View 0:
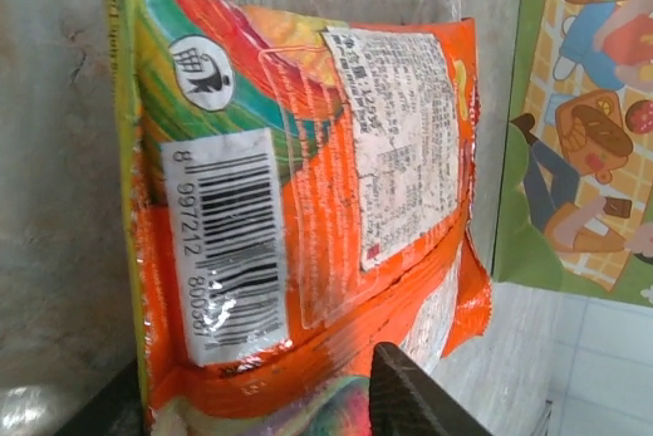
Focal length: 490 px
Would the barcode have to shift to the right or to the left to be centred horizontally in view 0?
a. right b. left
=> a
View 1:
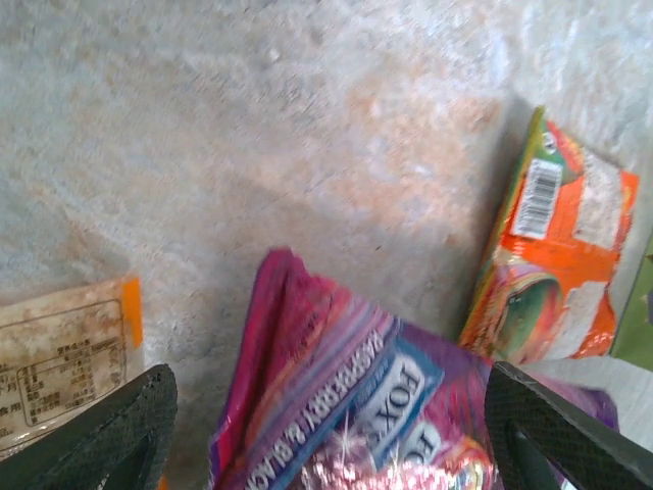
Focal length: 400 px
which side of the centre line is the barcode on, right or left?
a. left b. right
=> b
